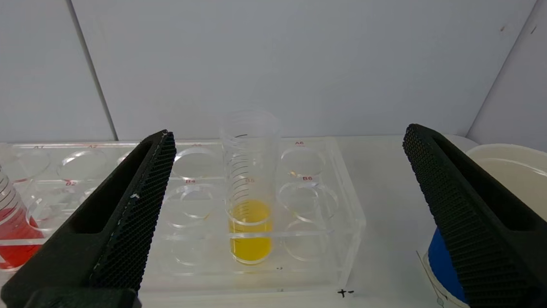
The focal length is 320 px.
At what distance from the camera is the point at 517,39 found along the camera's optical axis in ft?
0.99

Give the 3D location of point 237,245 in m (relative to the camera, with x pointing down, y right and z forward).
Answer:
(0.055, -0.022, 0.190)

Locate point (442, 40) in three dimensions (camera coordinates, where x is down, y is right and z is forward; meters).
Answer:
(-0.106, 0.158, 0.296)

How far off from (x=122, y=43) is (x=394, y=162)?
28.2 cm

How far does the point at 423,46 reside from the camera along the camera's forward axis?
297 mm

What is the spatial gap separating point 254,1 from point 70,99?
0.20 m

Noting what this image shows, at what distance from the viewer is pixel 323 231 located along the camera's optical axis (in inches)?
9.23

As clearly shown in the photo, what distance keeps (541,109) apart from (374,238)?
192 mm

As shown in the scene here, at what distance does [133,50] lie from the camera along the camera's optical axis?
0.906ft

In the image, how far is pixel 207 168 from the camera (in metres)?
0.30

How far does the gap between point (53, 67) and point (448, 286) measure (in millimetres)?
364

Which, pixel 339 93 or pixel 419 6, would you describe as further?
pixel 339 93

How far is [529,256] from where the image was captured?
71 mm

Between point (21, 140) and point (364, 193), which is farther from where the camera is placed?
point (21, 140)

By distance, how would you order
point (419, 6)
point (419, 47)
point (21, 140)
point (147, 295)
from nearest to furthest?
point (147, 295), point (419, 6), point (419, 47), point (21, 140)

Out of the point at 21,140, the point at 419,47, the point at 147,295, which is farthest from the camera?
the point at 21,140

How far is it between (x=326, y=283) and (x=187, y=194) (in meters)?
0.13

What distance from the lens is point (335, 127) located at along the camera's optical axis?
0.35 metres

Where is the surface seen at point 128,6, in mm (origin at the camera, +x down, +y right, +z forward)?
(-121, -119, 252)

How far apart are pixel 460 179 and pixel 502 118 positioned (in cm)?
29.5

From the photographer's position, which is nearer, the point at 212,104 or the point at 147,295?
the point at 147,295

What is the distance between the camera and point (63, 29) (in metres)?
0.26

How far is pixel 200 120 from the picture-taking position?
1.081 ft
